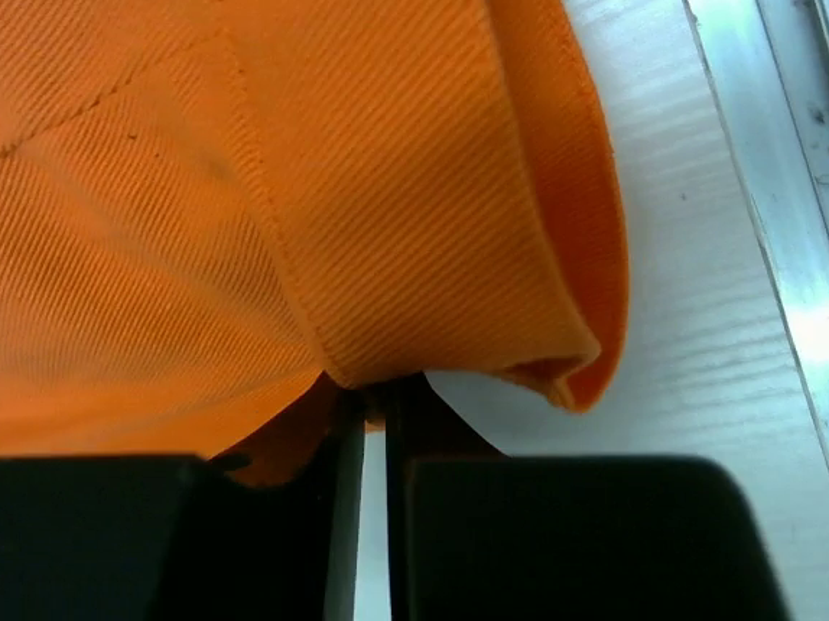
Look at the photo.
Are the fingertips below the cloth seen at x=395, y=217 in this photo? yes
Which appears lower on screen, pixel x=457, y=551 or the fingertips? pixel x=457, y=551
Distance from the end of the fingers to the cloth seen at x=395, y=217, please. 59 mm
